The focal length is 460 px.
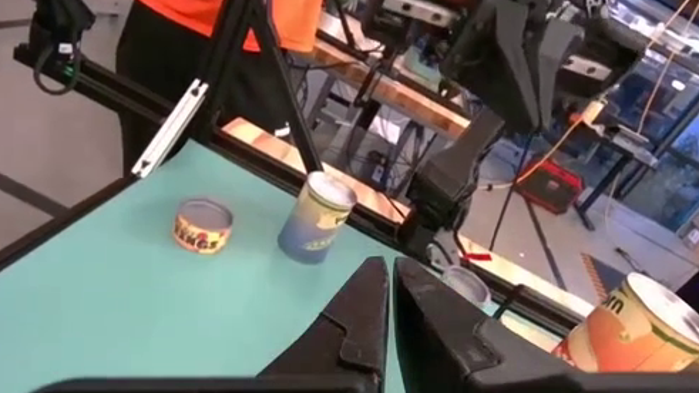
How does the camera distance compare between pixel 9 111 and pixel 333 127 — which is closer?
pixel 9 111

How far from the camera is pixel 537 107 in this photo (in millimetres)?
255

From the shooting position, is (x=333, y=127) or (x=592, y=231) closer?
(x=333, y=127)

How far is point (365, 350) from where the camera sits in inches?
2.52

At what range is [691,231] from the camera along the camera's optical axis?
441.4 centimetres

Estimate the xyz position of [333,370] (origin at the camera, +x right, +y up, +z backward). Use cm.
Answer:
(-0.2, -2.2, -5.9)

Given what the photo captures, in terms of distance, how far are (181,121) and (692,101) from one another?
482.8 centimetres

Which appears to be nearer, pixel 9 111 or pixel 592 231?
pixel 9 111

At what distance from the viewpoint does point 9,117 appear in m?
1.923

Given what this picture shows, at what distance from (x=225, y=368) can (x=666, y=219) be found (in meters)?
5.195

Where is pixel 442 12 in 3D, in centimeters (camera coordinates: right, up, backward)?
(5.6, 11.2, -28.3)

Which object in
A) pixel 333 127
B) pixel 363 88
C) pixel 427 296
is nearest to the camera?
pixel 427 296

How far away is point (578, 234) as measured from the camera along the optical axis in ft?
12.946

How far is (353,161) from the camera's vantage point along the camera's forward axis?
2.713 m

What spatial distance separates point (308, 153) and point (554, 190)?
12.461 feet

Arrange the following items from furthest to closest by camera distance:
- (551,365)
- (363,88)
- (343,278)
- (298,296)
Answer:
1. (363,88)
2. (343,278)
3. (298,296)
4. (551,365)

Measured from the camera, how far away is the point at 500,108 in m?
0.269

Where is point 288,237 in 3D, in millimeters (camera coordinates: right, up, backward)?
(-76, -51, -581)

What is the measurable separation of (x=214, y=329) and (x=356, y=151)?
95.20 inches

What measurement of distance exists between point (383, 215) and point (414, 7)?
52.5 centimetres

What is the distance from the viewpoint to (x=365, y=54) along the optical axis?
1.820 metres

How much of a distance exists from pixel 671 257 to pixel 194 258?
4.868 meters

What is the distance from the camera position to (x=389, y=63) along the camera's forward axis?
5.818 feet
